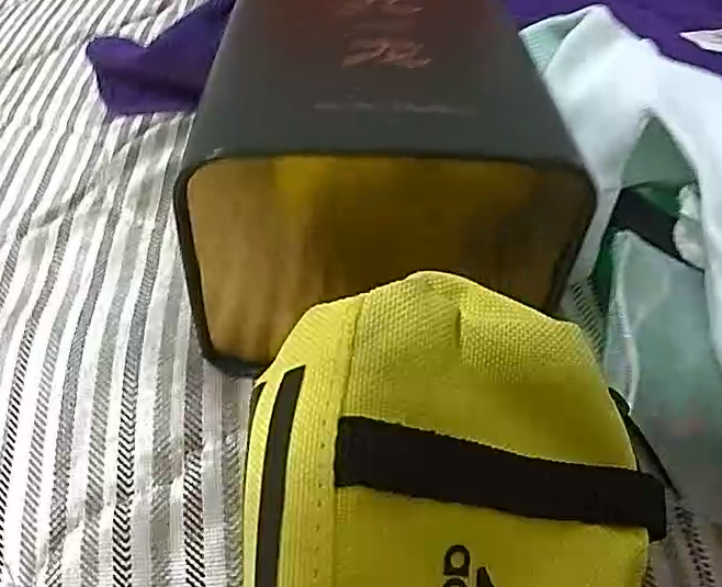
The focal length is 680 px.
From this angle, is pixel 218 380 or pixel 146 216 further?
pixel 146 216

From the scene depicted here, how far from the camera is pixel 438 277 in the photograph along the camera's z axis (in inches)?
4.52

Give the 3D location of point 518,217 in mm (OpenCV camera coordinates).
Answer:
(30, -15, 128)

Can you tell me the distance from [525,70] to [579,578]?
10.9 cm

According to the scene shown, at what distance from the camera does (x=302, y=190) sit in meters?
0.122

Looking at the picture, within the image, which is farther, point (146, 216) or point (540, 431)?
point (146, 216)

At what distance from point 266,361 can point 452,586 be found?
8.0cm

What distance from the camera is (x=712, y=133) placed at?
0.515 feet

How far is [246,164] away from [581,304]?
107 millimetres

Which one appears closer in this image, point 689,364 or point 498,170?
point 498,170

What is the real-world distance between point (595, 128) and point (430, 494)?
11.3 centimetres

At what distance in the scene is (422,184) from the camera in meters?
0.122

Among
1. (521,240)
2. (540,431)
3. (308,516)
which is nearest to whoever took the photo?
(308,516)

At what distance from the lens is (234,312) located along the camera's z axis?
144mm

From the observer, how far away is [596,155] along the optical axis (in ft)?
0.542

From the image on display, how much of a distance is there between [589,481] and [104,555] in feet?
0.324

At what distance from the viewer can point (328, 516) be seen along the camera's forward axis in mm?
88

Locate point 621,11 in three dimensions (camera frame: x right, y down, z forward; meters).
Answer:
(0.138, -0.168, 0.342)

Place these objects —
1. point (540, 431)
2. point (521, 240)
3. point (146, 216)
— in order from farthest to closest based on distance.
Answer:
1. point (146, 216)
2. point (521, 240)
3. point (540, 431)

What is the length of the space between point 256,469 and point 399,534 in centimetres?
2.5

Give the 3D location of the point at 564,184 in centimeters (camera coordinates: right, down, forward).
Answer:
(3.7, -2.1, 12.3)

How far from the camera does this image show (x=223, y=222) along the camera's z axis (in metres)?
0.126

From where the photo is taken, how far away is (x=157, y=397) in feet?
0.507
